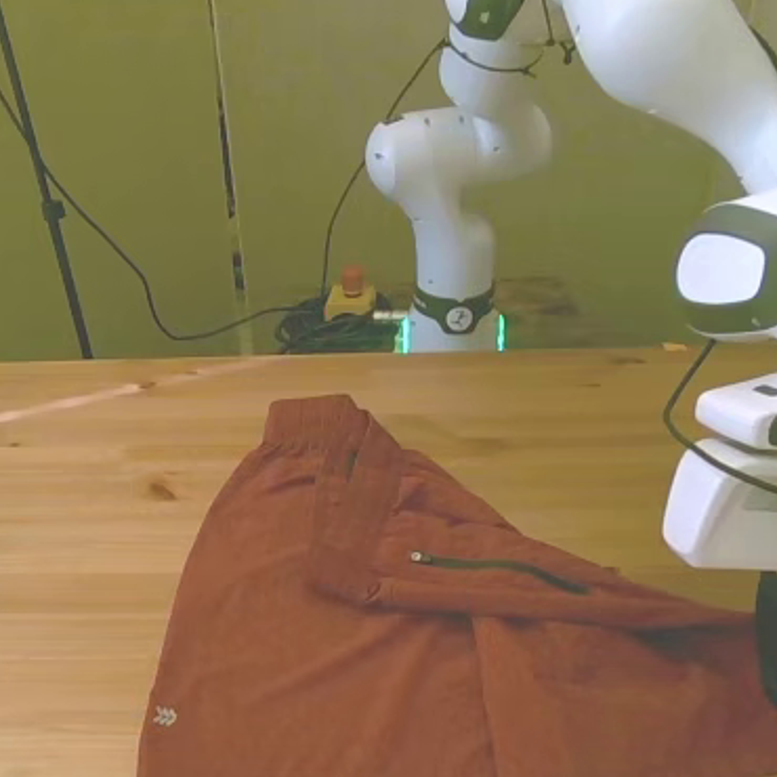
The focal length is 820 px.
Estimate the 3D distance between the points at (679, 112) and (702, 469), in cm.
31.5
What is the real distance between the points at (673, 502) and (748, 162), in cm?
30.2
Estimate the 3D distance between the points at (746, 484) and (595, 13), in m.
0.37
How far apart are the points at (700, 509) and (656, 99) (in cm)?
33.9
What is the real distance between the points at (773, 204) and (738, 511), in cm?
19.2
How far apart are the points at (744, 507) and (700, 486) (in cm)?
3.0
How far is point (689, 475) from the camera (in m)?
0.50
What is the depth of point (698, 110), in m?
0.64
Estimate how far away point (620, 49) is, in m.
0.61
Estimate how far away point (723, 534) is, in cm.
49.1
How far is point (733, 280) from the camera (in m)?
0.51
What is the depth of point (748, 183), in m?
0.64
